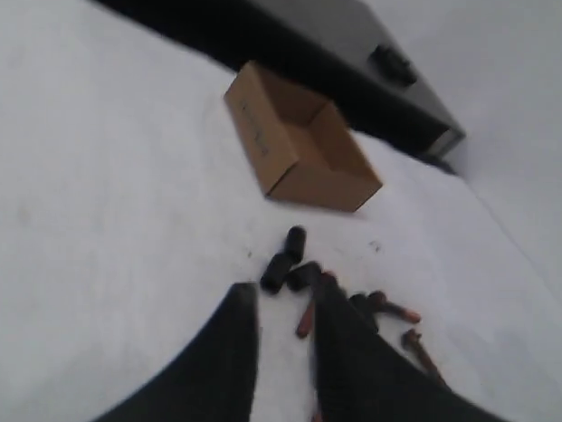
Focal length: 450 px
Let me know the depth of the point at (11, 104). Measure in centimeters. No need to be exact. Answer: Its depth is about 28 cm.
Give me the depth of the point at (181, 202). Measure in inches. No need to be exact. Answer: The depth is 13 in.
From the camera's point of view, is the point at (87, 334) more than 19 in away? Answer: Nope.
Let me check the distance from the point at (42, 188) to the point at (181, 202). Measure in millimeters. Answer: It comes to 91 mm.
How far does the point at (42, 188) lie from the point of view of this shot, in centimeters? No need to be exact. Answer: Around 25 cm.
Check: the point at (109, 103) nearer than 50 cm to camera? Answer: Yep.
